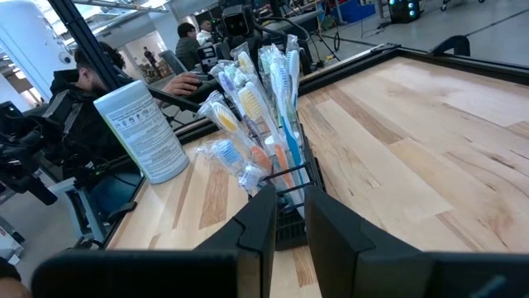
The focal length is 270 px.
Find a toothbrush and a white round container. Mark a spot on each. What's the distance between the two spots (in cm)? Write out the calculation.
Toothbrush: at (225, 116), depth ≈ 23.1 cm
White round container: at (127, 108), depth ≈ 53.2 cm
Difference in the image plane ≈ 24.5 cm
Depth difference = 53.2 - 23.1 = 30.1 cm
Straight-line distance = sqrt(difference in the image plane^2 + depth difference^2) = sqrt(24.5^2 + 30.1^2) = 38.8 cm
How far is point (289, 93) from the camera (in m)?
0.274
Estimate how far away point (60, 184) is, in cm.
101.3
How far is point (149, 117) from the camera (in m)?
0.560
